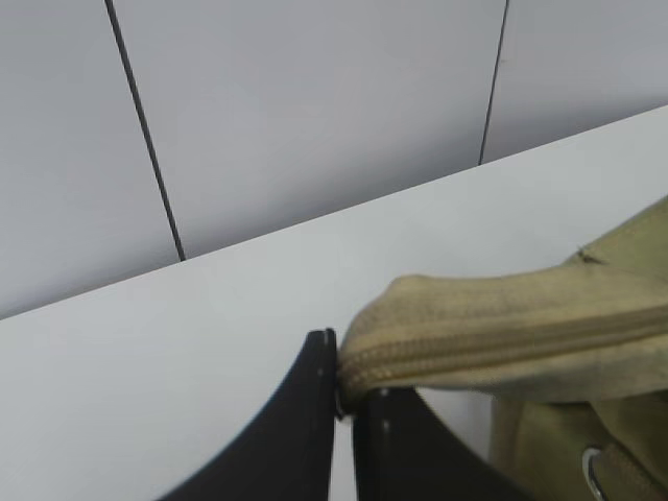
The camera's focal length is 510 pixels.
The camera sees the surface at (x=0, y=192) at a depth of 40.9 cm.
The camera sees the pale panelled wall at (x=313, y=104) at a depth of 48.3 cm.
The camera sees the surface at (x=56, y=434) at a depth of 33.2 cm.
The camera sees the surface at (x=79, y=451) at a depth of 32.3 cm.
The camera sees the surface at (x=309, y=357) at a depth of 10.2 cm.
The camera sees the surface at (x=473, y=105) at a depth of 57.2 cm.
